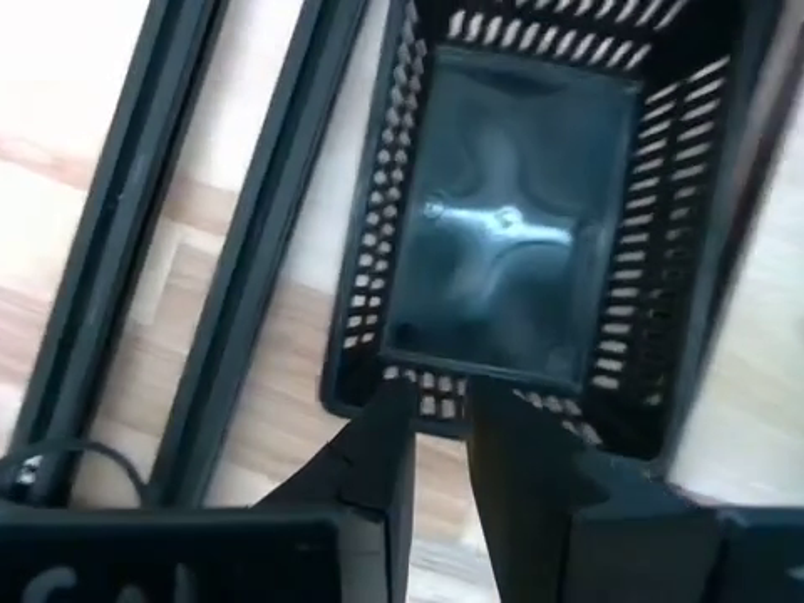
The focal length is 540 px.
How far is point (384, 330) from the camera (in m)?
0.221
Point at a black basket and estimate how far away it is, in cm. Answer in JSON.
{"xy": [543, 210], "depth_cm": 22.0}
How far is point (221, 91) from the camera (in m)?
0.220
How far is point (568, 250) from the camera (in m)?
0.219
